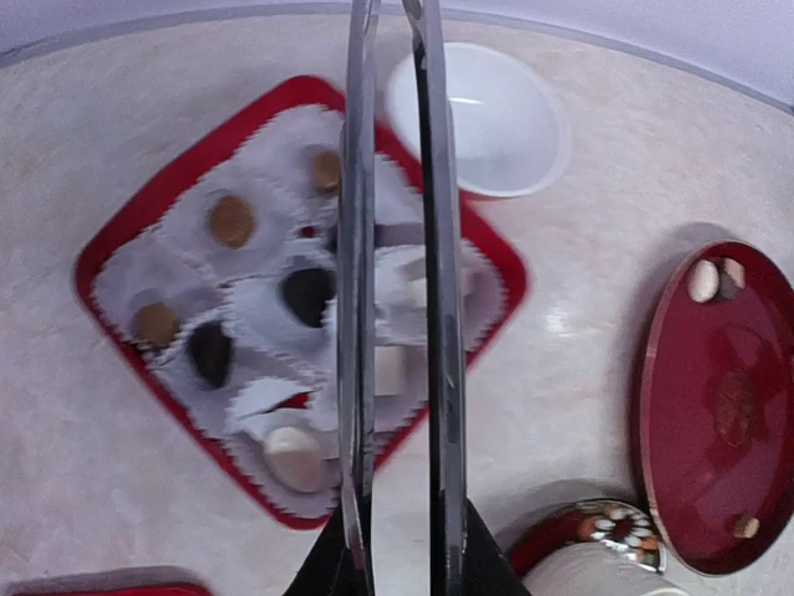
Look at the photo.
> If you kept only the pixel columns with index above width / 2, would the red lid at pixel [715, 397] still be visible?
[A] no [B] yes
[B]
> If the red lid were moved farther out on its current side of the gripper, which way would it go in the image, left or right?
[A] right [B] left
[A]
